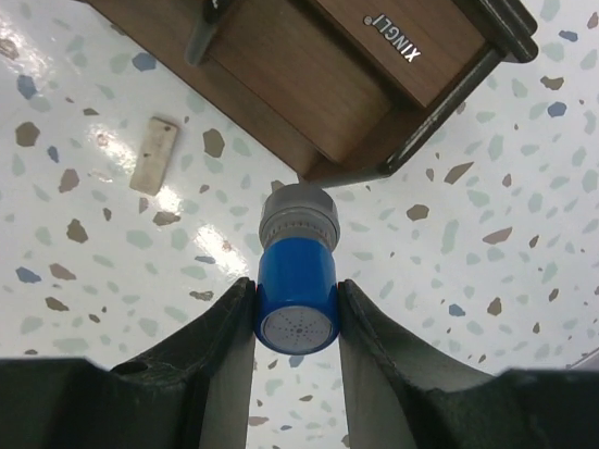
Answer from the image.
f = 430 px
Quick one: depth of pixel (3, 185), in cm? 31cm.
Pixel (520, 324) — depth, in cm? 41cm.
What's the straight distance from pixel (266, 102) over to pixel (160, 199), in cm? 14cm.
Checking: how far is pixel (565, 108) from my camera right now, in cm? 34cm.
Compare the depth of pixel (266, 102) and pixel (468, 334). Which is farther? Pixel (468, 334).
between pixel (585, 321) and pixel (160, 199) which is further from camera Pixel (585, 321).
